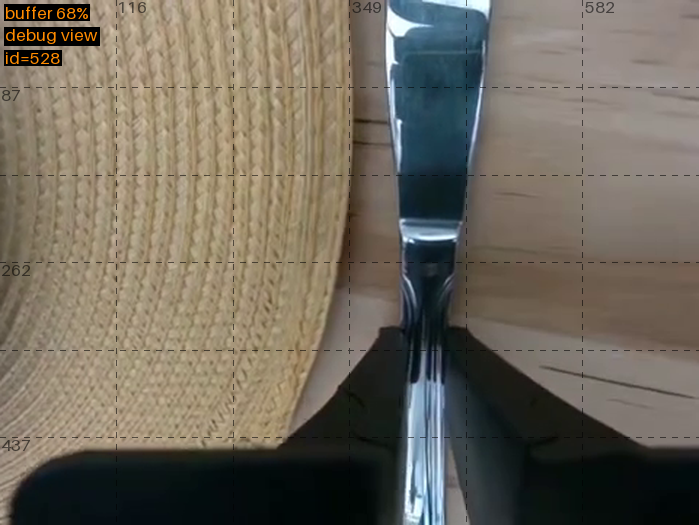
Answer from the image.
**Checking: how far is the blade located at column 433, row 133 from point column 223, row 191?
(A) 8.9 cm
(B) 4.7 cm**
B

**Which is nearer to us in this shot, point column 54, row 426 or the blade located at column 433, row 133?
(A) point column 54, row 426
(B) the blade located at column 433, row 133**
B

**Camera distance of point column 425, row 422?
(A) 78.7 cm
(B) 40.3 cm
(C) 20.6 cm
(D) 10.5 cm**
D

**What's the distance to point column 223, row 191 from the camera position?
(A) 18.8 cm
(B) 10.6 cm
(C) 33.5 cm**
B

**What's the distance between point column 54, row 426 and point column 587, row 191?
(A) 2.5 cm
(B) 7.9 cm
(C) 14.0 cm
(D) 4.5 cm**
C

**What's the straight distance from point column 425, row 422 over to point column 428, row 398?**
0.6 cm

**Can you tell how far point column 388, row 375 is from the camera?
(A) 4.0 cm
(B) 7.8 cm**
B

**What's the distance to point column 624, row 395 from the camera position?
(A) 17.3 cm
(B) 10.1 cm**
B

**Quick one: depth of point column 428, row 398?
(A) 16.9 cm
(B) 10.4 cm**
B

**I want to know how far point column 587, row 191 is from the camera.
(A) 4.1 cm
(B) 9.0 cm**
B

